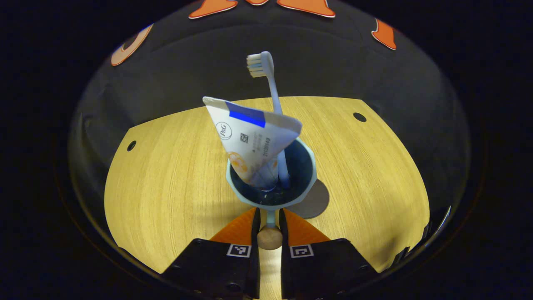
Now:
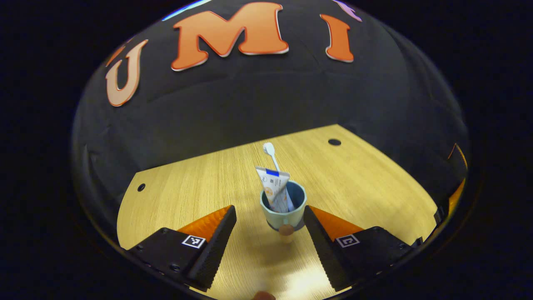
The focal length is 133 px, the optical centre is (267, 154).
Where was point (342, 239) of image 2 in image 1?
on the gripper
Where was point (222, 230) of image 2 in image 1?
on the gripper
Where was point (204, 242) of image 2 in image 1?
on the gripper
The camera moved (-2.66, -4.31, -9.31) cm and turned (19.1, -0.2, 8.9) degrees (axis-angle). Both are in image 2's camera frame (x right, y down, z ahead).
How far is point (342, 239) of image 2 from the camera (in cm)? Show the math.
In image 1: it moves with the camera, so can't triangulate
Depth ≈ 6.1 cm
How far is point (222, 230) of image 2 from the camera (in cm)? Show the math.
In image 1: it moves with the camera, so can't triangulate
Depth ≈ 9.2 cm
